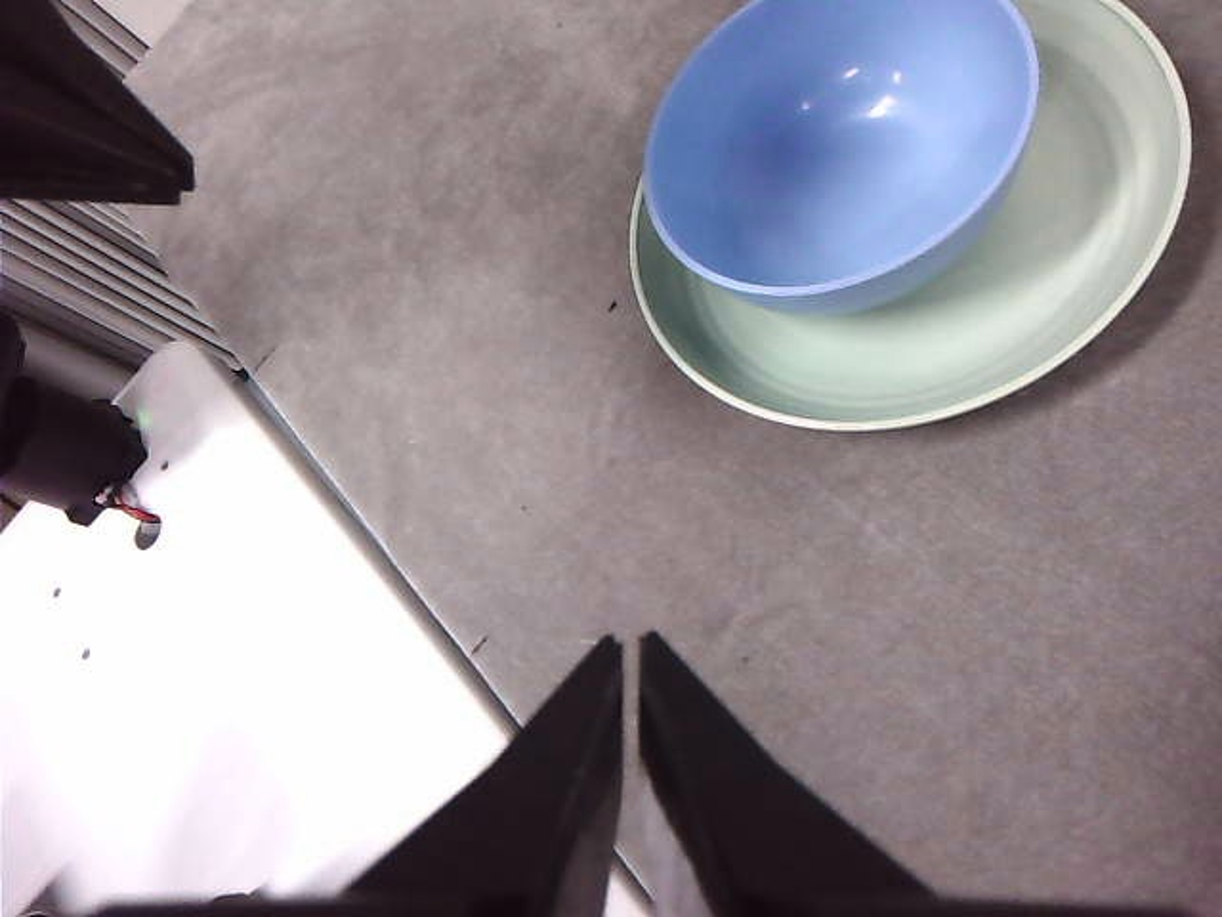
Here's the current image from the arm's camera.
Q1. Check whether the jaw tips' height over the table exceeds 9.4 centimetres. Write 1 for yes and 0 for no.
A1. 1

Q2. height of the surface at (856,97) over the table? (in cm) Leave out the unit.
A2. 2.1

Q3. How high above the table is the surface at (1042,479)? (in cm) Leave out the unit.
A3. 0.0

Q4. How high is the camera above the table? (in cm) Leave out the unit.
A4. 30.1

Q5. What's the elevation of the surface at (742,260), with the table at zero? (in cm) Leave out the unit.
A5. 2.6

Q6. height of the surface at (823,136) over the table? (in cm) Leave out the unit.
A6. 1.6

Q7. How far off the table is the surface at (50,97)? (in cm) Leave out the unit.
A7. 21.2

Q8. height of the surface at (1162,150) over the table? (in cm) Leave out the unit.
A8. 2.0

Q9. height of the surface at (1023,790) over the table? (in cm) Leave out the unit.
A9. 0.0

